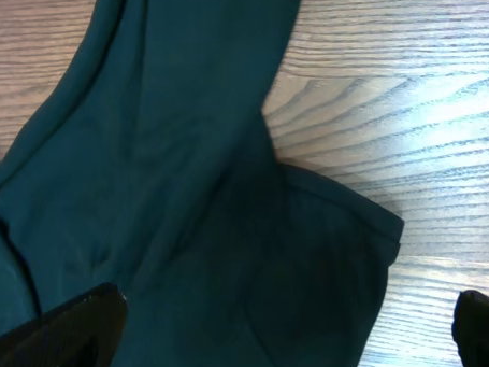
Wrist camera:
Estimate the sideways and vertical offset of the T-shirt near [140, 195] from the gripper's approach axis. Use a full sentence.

Aligning the claw with the T-shirt near [140, 195] in the gripper's own frame takes 0.106m to the left and 0.047m down.

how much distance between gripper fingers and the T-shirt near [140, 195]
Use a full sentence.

Measured from the fingertips, the T-shirt near [140, 195] is 0.186m away.

